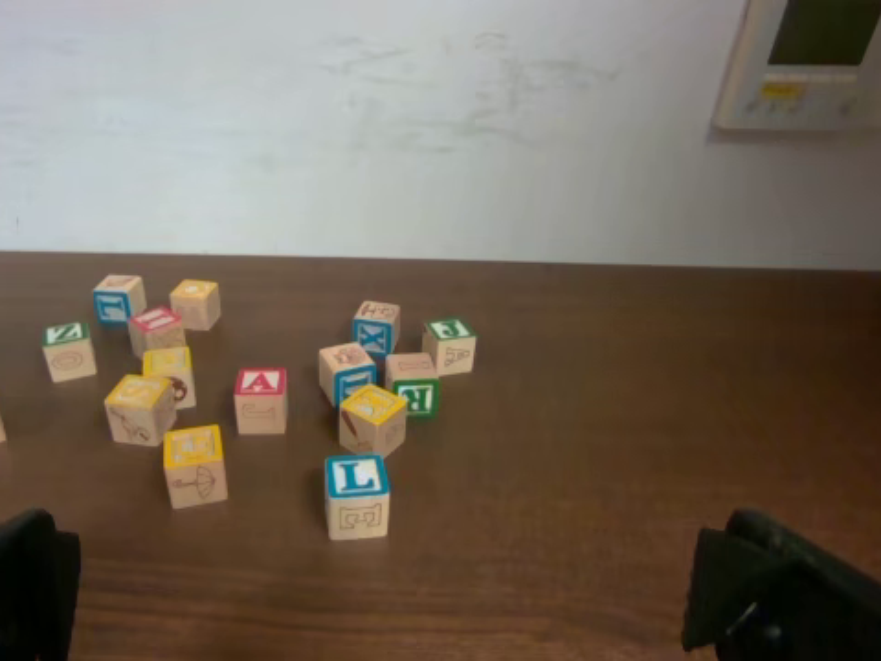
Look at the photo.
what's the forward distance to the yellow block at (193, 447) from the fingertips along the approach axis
7.6 in
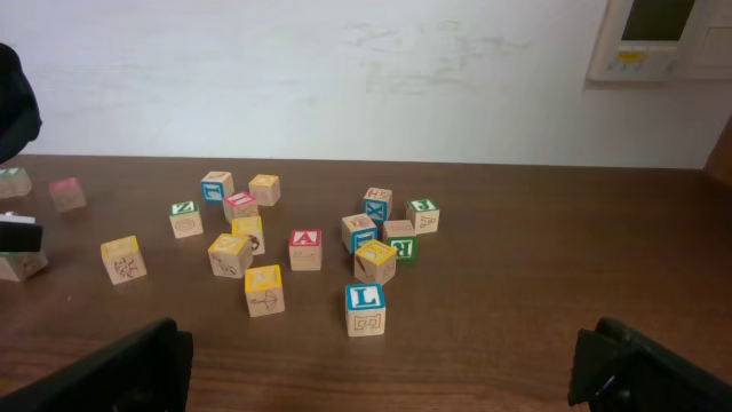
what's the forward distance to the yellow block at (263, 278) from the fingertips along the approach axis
7.6 in
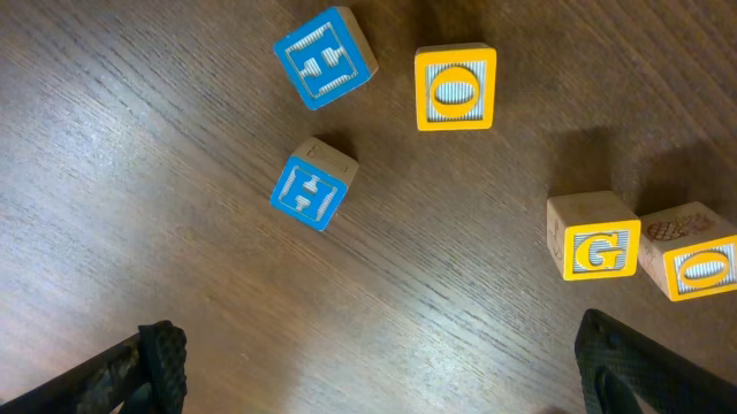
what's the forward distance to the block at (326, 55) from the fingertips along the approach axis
3.4 in
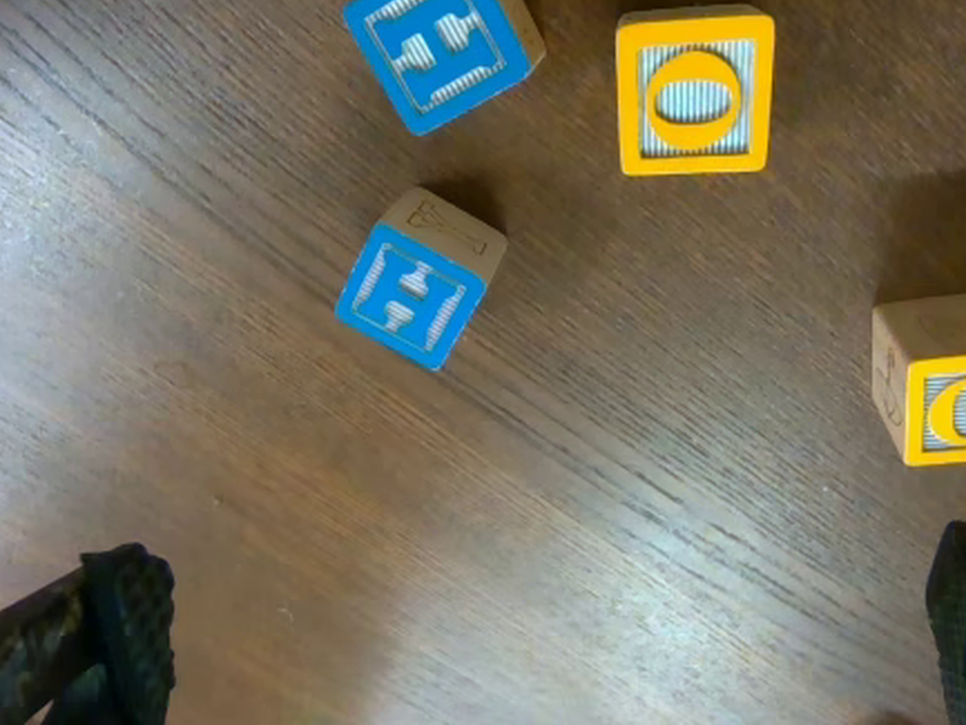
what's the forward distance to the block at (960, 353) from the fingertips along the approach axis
2.9 in
